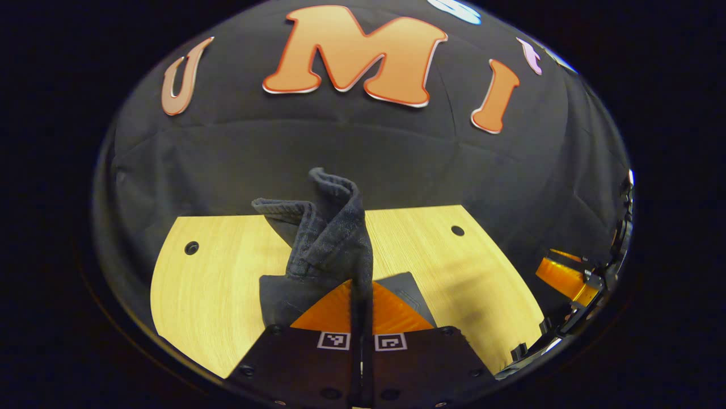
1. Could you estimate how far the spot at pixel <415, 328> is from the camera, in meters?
0.073 meters from the camera.
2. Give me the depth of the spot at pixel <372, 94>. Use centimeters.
Around 32.0 centimeters.
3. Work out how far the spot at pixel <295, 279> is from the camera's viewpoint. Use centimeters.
Roughly 13.1 centimeters.
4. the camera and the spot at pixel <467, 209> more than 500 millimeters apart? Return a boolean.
true
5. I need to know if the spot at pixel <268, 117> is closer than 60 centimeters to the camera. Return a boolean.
true
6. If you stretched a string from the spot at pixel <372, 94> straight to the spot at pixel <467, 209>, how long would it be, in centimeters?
Close to 62.5 centimeters.
